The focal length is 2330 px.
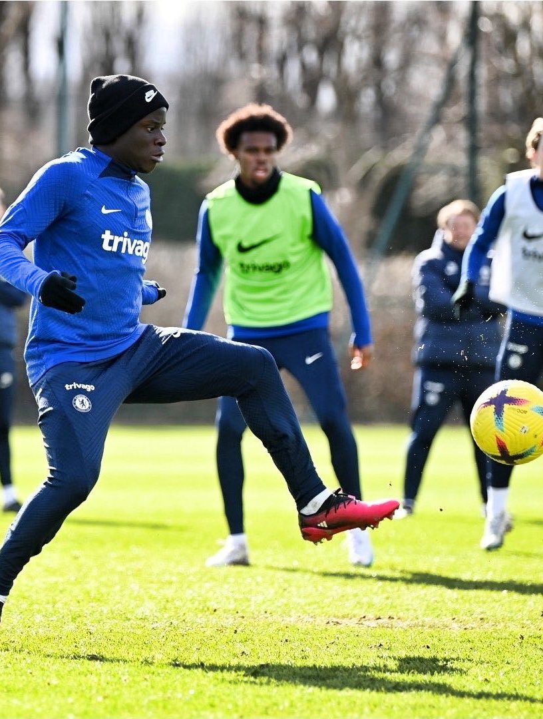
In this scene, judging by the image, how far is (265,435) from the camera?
994 cm

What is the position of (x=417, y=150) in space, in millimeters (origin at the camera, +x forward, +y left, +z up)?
(43344, -2715, 3877)

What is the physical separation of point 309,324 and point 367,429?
36.8 meters

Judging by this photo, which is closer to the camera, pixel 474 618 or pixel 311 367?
pixel 474 618

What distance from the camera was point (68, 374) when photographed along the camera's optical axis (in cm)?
934

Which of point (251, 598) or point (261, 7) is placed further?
point (261, 7)

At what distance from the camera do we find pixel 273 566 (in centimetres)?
1360

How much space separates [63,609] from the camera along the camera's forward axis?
35.3 feet

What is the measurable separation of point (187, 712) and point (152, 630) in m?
2.54

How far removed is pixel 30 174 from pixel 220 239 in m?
56.4

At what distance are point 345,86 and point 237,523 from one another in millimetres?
57854

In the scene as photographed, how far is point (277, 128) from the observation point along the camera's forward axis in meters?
13.9

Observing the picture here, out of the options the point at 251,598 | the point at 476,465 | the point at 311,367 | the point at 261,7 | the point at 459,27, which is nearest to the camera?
the point at 251,598

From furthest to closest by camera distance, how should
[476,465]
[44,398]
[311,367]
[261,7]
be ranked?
[261,7] → [476,465] → [311,367] → [44,398]

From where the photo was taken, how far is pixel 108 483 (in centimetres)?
2570

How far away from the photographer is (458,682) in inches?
321

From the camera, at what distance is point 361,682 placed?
8203 mm

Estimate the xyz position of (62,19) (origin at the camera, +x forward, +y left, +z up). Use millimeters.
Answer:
(41625, 3724, 6063)

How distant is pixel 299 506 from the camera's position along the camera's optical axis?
10008 mm

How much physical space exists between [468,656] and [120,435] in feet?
119

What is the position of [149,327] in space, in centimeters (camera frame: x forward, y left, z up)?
(1009, 53, 14)

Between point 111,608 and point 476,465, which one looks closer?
point 111,608

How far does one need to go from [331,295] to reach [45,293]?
570cm
